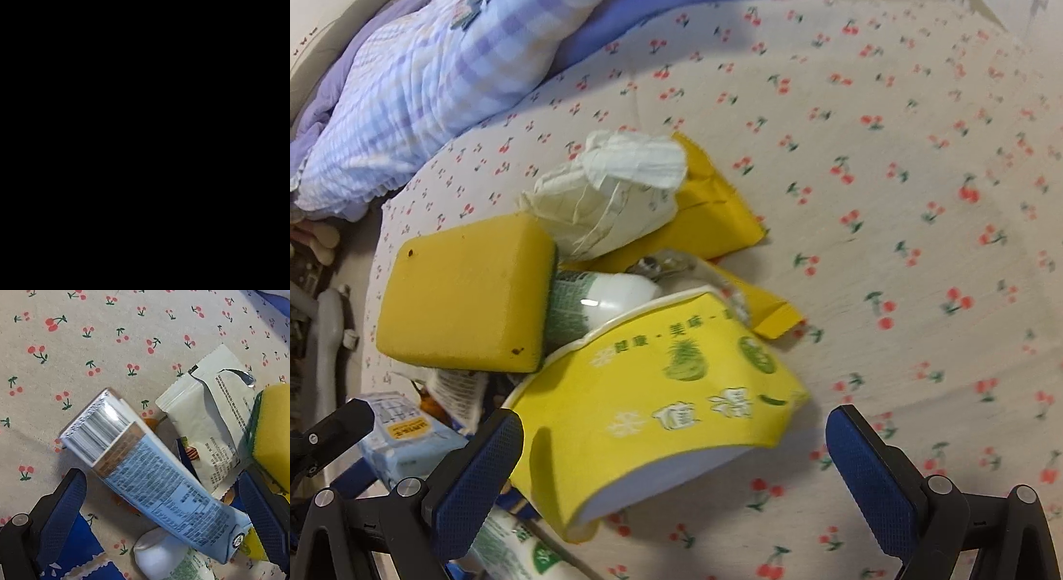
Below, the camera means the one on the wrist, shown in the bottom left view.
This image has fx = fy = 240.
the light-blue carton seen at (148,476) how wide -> 1.2 inches
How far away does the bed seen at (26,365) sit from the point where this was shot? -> 5.7 inches
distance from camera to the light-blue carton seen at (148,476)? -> 4.1 inches
